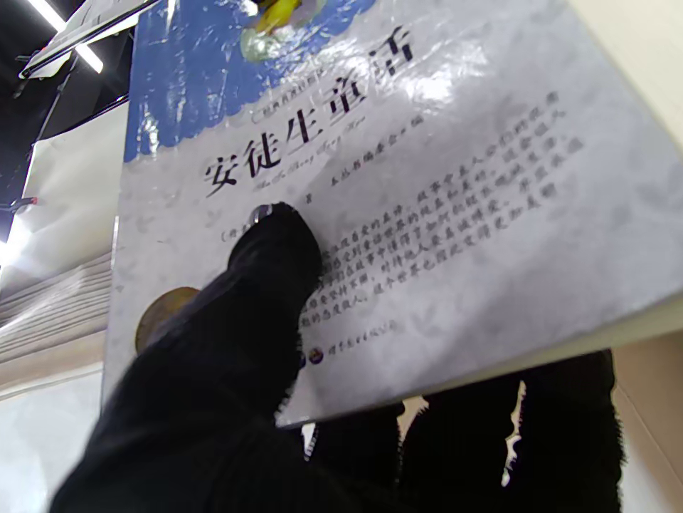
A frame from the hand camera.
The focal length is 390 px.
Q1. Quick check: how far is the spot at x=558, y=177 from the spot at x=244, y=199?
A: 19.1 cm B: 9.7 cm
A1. B

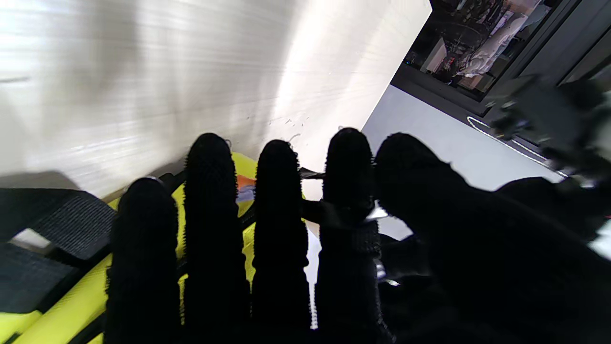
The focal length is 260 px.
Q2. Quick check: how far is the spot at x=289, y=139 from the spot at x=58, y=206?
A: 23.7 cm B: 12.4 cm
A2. A

